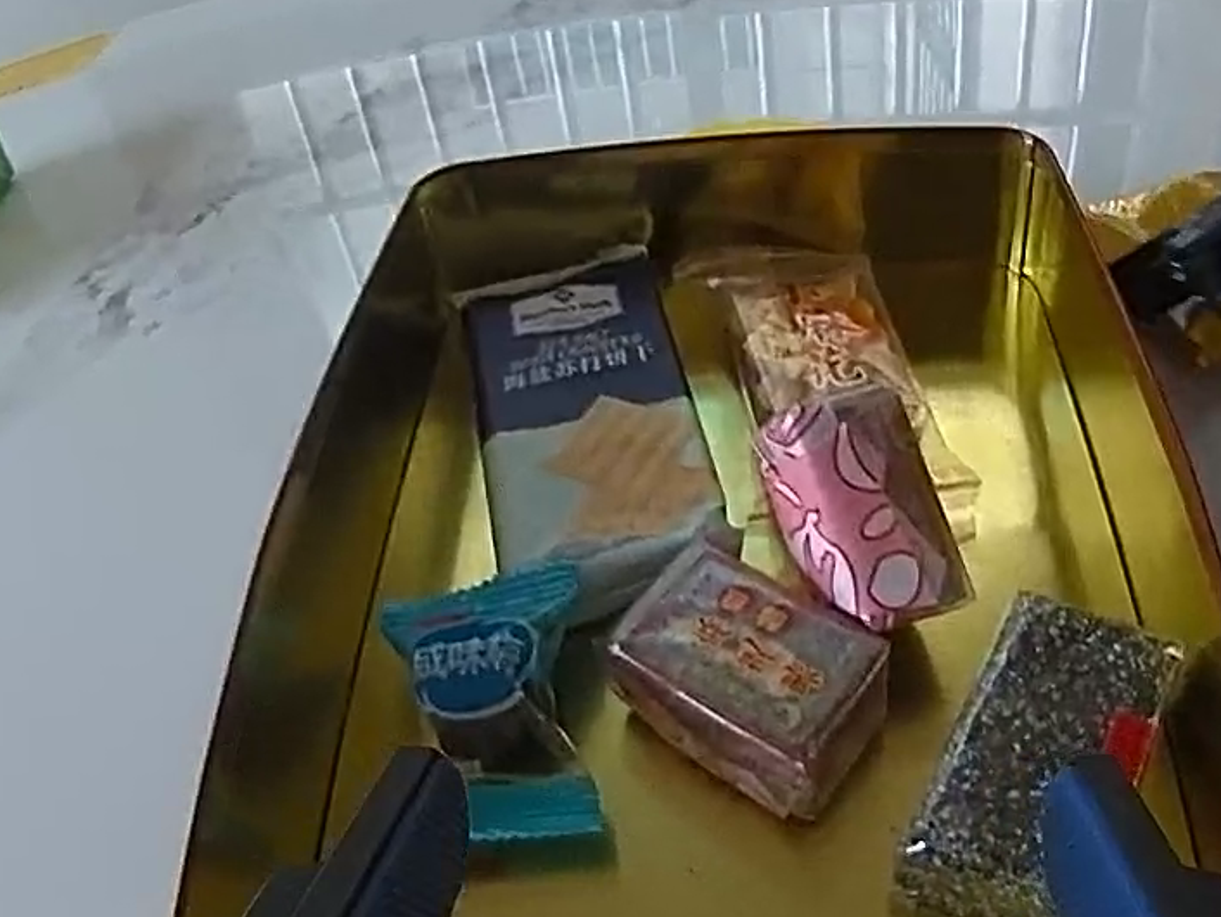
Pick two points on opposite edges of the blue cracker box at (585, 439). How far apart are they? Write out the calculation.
Real size ≈ 5.2 cm
Endpoints: (485, 469), (694, 407)
Size in the image = sqrt((694 - 485)^2 + (469 - 407)^2) = 218 px
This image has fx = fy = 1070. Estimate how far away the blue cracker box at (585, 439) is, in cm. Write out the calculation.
Depth = focal length * real size / size in the image = 1070 * 5.2 / 218 = 25.5 cm
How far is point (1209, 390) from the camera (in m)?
0.27
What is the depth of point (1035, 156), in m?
0.27
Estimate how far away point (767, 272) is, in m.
0.29
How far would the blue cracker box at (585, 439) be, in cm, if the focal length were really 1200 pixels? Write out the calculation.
Depth = focal length * real size / size in the image = 1200 * 5.2 / 218 = 28.6 cm
